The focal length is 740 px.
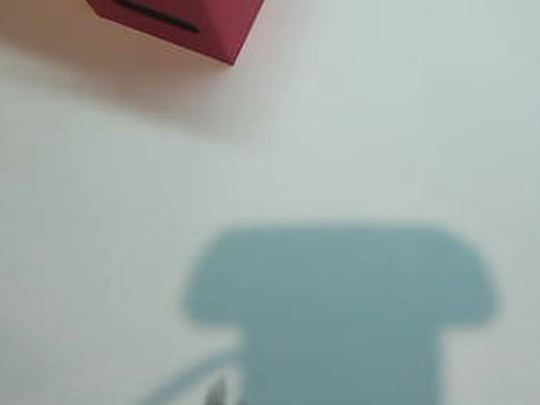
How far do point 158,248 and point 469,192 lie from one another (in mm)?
94

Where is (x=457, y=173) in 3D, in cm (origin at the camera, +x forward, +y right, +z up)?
(21.8, 5.6, 0.9)

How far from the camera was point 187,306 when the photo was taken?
22.0 cm

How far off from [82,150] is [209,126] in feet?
0.132

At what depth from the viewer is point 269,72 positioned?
0.759ft

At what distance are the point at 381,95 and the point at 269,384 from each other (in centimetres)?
9.2

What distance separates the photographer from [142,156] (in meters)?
0.231

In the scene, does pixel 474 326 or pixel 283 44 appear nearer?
pixel 474 326

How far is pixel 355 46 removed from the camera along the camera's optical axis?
0.754ft

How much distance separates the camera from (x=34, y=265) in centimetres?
22.8

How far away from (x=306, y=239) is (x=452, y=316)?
0.154ft

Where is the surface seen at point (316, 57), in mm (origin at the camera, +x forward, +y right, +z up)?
(230, 15, 46)

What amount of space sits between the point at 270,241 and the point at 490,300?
0.214ft

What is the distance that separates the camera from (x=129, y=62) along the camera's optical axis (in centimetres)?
23.7

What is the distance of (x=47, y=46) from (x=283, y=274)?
0.107 metres

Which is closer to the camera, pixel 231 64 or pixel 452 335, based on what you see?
pixel 452 335

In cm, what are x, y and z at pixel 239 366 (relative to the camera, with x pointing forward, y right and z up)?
(21.5, -0.8, -4.6)

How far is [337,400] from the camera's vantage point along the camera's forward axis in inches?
8.29

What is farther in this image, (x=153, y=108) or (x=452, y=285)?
(x=153, y=108)

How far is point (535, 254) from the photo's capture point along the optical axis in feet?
0.694

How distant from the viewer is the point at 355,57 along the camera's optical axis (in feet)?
0.751
